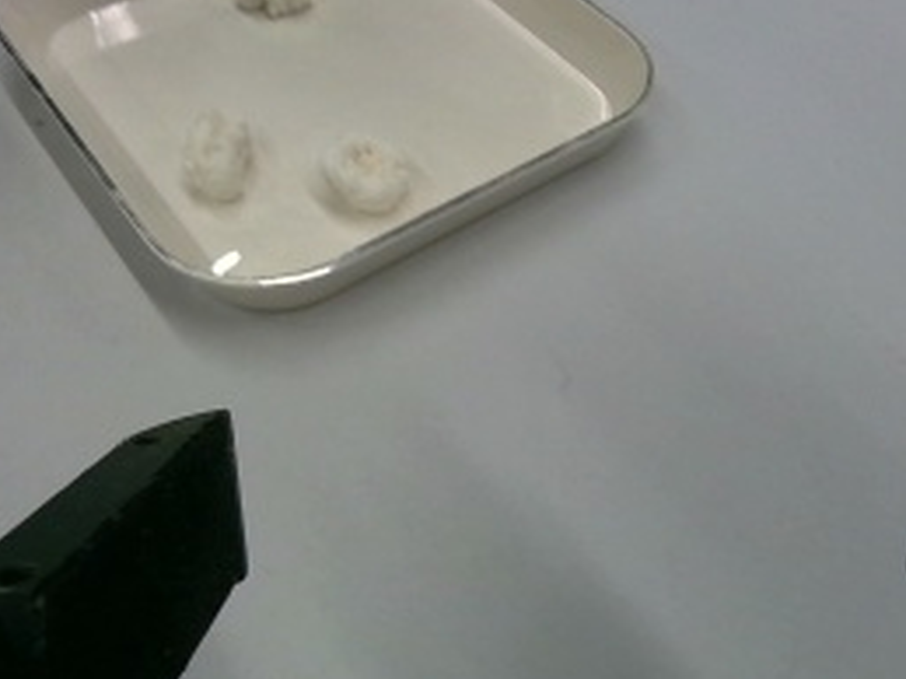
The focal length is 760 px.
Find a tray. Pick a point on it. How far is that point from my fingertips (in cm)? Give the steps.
Where the fingertips would meet: pixel (565, 432), depth ≈ 11.2 cm
Tray: pixel (463, 64), depth ≈ 23.6 cm
Forward = object depth - fingertip depth = 23.6 - 11.2 = 12.4 cm
Right of the fingertips ≈ -2.2 cm
Down from the fingertips ≈ -10.7 cm
Straight-line distance = √(forward² + right² + down²) = √(12.4² + (-2.2)² + (-10.7)²) = 16.5 cm
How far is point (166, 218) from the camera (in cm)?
19.3
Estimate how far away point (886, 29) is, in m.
0.274
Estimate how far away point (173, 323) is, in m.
0.179
